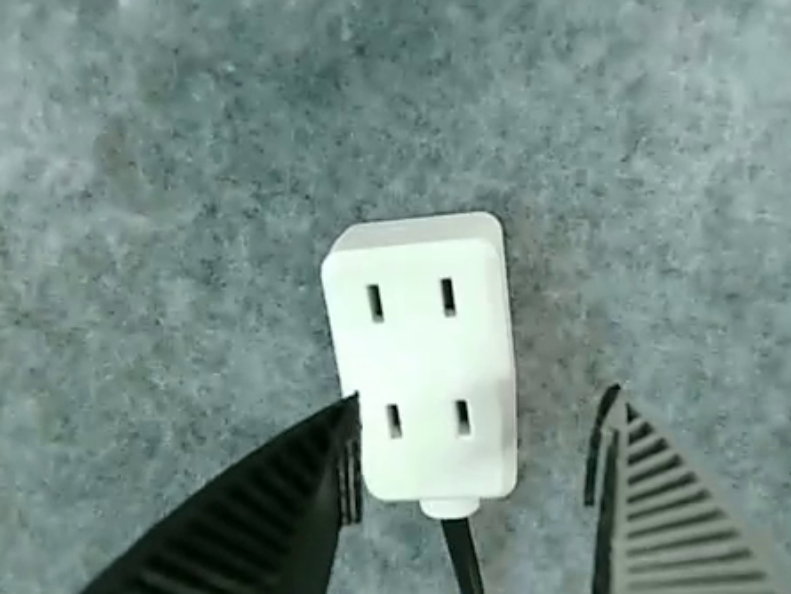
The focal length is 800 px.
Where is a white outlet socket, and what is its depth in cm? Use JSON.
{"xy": [423, 358], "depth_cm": 13.1}
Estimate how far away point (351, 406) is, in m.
0.130
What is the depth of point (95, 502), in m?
0.172
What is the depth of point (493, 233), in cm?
12.9
